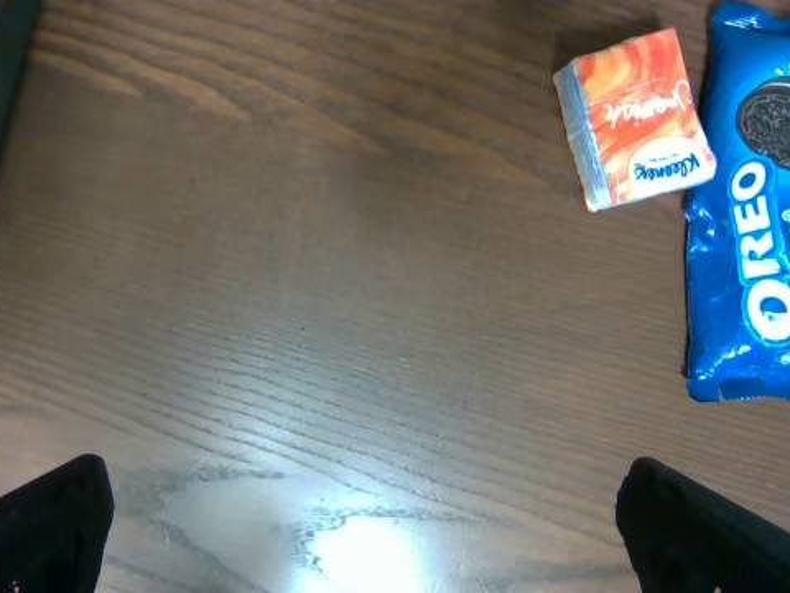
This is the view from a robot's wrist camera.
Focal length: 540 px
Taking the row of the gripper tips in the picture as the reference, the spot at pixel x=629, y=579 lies below it.
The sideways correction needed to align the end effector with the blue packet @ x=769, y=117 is 18.7cm right.
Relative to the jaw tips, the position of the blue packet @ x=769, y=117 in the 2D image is higher.
